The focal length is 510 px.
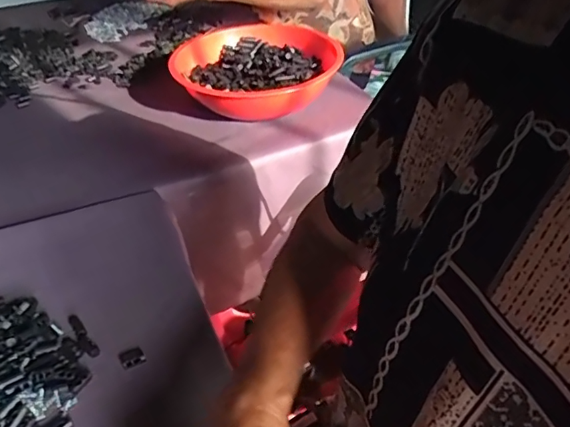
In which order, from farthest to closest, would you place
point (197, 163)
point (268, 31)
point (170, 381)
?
point (268, 31) → point (197, 163) → point (170, 381)

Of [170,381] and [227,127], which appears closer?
[170,381]

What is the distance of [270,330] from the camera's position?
35.0cm

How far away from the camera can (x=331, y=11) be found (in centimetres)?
102.2

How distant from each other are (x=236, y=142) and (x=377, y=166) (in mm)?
396

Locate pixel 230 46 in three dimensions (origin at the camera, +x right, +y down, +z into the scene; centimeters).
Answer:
(-8.9, -27.7, 84.4)

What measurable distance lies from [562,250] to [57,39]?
1055 millimetres

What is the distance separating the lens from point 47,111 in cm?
81.9

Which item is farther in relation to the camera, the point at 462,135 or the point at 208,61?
the point at 208,61

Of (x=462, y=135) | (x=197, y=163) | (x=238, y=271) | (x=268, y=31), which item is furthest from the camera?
(x=268, y=31)

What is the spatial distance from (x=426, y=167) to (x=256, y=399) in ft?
0.558

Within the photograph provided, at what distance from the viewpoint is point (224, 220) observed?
716 mm

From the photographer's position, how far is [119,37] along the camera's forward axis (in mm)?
1058

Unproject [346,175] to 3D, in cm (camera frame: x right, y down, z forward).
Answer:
(4.5, -2.8, 37.3)

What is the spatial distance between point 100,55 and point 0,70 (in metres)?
0.178

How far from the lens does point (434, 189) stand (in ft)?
0.862

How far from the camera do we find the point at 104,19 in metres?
1.105

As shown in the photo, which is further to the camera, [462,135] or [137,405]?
[137,405]

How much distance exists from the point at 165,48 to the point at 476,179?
34.38 inches

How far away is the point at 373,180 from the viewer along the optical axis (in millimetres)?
343

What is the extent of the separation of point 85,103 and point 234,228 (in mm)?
337

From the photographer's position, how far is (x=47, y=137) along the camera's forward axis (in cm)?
74.6

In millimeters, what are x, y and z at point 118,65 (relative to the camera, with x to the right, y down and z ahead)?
(-304, -272, 933)
